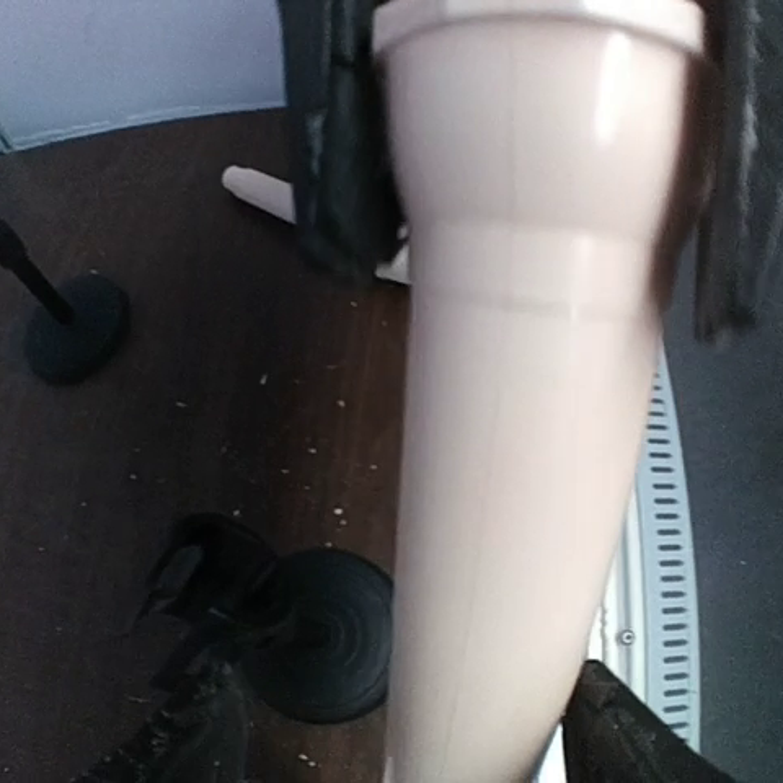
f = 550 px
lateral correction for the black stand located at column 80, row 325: left
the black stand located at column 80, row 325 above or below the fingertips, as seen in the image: above
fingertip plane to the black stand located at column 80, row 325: 13.8in
